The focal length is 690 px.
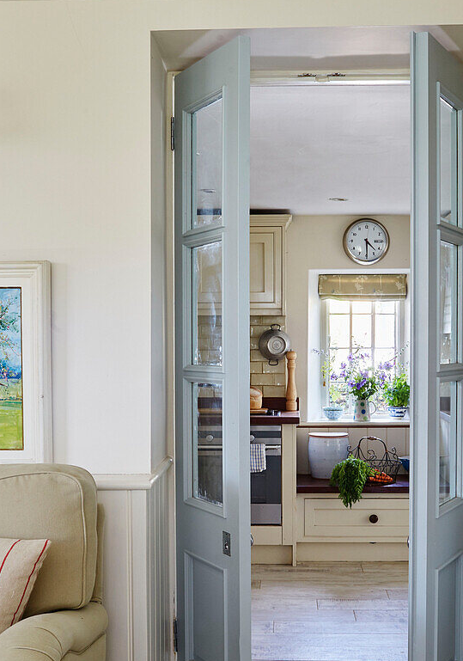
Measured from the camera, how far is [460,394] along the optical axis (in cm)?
247

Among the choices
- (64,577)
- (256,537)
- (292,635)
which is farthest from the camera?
(256,537)

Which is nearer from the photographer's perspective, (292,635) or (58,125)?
(58,125)

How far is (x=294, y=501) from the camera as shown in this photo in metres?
4.51

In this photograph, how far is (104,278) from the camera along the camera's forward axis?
2.29 m

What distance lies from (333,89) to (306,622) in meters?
2.59

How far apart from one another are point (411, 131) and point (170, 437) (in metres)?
1.36

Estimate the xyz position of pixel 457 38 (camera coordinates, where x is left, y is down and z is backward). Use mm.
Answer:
(-765, -986, -2378)

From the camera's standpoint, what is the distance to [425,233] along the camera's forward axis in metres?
2.21

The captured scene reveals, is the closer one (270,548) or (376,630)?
(376,630)

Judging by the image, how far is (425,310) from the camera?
221cm

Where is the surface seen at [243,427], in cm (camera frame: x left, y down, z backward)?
(-4, 32, -225)

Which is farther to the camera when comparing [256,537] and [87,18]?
[256,537]

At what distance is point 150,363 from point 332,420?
3.51 meters

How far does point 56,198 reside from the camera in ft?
7.60

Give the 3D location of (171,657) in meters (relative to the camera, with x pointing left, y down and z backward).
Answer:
(0.23, 1.23, -2.56)

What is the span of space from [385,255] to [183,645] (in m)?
3.84

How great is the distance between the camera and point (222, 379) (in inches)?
91.1

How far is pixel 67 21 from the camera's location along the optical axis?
2334 mm

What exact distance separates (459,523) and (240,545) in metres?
0.83

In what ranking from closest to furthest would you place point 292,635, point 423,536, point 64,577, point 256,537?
point 64,577 → point 423,536 → point 292,635 → point 256,537

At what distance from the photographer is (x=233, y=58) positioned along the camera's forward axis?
89.7 inches

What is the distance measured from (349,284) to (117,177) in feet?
11.9
